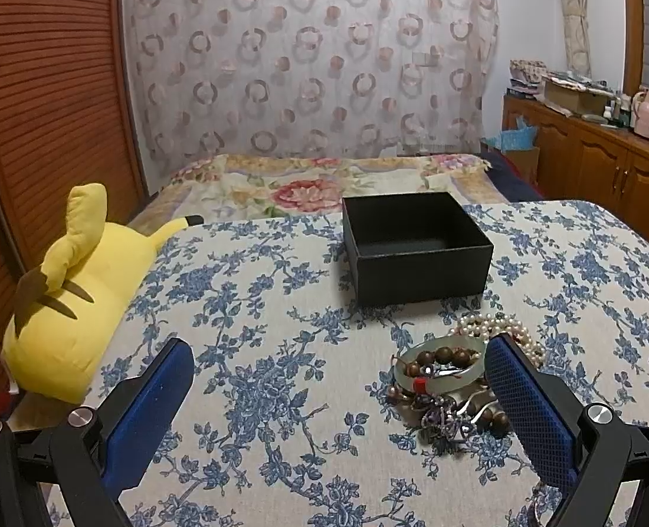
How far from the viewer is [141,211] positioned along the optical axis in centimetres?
116.4

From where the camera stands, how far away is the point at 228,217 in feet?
3.605

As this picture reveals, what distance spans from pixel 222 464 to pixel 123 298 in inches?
18.47

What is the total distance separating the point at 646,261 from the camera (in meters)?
0.345

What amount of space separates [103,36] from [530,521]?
1.454m

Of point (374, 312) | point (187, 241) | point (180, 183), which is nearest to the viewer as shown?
point (374, 312)

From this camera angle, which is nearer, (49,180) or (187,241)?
(187,241)

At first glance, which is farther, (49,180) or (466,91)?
(466,91)

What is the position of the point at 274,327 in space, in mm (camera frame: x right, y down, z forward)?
(-45, 57, 320)

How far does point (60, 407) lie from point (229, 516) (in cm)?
46.0

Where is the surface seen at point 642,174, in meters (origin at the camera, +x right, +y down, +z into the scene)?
(1.295, -0.336, 1.023)

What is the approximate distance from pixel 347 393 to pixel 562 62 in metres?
2.484

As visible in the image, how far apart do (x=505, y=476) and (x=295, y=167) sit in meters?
1.433

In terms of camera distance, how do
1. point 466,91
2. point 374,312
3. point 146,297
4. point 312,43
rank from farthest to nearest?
point 466,91 > point 312,43 > point 146,297 > point 374,312

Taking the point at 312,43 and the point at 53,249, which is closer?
the point at 53,249

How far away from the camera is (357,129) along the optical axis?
2134 millimetres

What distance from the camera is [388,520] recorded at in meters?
0.172

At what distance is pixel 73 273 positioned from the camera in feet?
1.741

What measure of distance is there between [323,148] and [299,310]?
2003mm

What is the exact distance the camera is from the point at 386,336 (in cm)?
30.3

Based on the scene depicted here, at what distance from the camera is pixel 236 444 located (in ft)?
0.727

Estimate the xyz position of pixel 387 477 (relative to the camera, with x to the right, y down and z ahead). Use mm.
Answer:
(37, 135, 197)

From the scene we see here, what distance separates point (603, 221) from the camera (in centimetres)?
44.1
